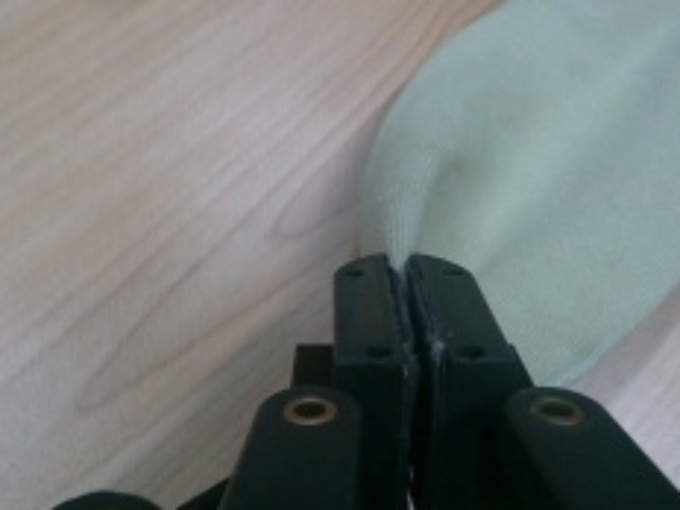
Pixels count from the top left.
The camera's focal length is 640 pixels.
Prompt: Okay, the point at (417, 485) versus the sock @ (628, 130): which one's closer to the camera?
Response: the point at (417, 485)

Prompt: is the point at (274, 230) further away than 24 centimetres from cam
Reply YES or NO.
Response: NO

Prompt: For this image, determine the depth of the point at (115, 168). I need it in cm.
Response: 13.7 centimetres

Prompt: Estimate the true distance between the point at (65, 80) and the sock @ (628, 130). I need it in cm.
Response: 13.0 centimetres

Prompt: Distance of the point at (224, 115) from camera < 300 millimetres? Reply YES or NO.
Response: YES

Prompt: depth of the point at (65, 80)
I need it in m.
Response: 0.146 metres

